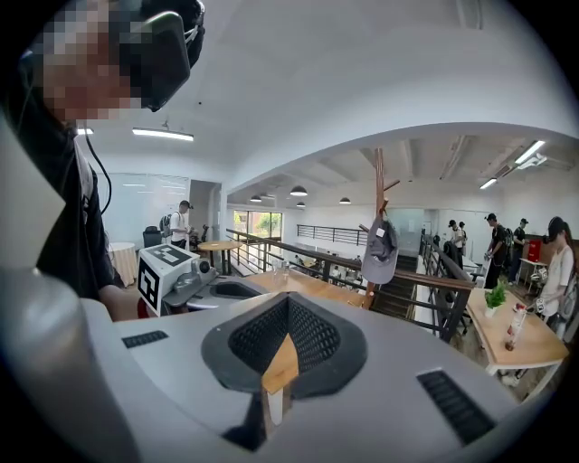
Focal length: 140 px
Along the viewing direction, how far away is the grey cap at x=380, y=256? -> about 0.54 meters
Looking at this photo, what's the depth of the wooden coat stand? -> about 0.53 meters
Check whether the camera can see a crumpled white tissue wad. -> no
